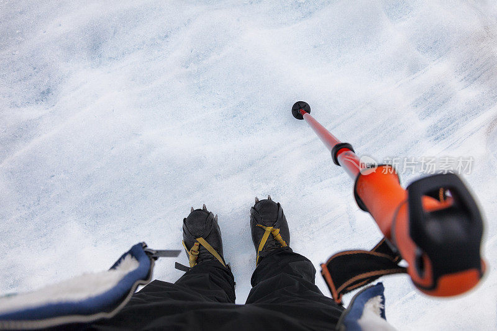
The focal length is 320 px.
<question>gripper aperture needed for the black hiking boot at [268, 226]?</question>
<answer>112mm</answer>
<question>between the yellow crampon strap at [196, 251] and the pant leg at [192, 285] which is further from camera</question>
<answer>The yellow crampon strap</answer>
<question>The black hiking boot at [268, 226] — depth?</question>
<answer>944mm</answer>
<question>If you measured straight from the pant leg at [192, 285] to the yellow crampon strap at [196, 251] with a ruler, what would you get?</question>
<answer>196mm</answer>
